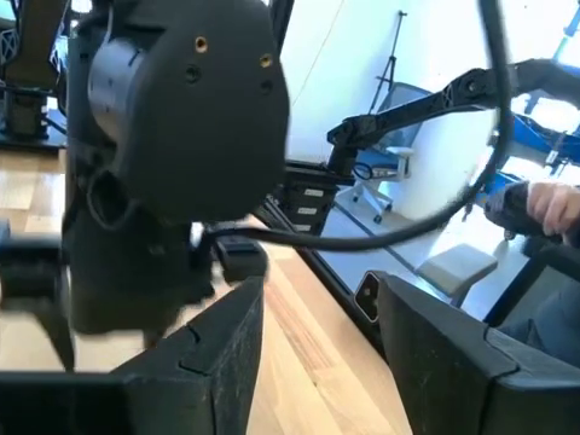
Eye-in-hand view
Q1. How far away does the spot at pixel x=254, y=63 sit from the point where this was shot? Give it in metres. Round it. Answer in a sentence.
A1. In camera coordinates, the spot at pixel x=254, y=63 has a depth of 0.13 metres.

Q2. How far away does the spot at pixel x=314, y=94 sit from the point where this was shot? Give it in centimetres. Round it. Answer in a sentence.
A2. The camera sees the spot at pixel x=314, y=94 at a depth of 323 centimetres.

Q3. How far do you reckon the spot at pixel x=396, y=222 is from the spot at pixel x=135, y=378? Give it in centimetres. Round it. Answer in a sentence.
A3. In the real scene, the spot at pixel x=396, y=222 and the spot at pixel x=135, y=378 are separated by 330 centimetres, point to point.

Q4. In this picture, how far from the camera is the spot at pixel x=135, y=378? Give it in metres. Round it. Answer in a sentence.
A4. The range from the camera to the spot at pixel x=135, y=378 is 0.04 metres.

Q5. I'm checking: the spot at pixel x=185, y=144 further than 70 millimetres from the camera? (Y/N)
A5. Y

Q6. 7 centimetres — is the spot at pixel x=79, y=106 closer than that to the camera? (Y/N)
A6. N

